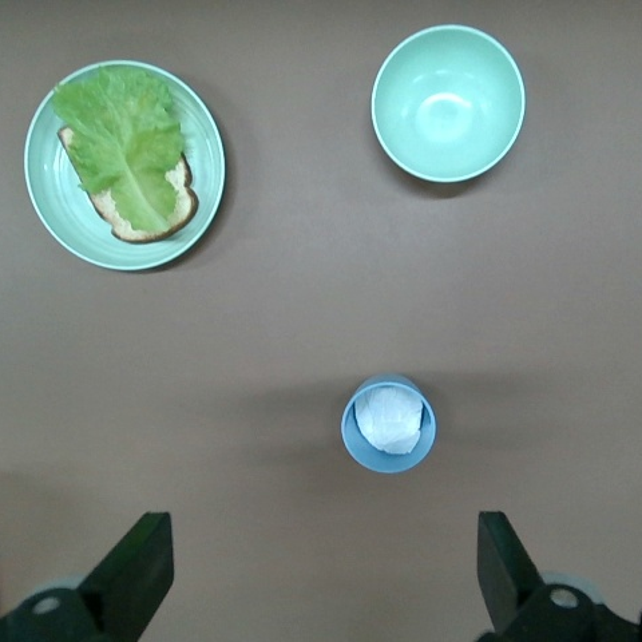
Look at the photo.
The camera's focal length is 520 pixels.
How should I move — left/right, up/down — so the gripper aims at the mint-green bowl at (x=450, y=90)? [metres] Right: 0.096 m, up: 0.258 m.
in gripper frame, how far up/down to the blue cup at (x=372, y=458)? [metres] Down: 0.085 m.
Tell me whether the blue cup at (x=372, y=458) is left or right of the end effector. Right.
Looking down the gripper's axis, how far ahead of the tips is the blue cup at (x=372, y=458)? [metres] 0.304 m.
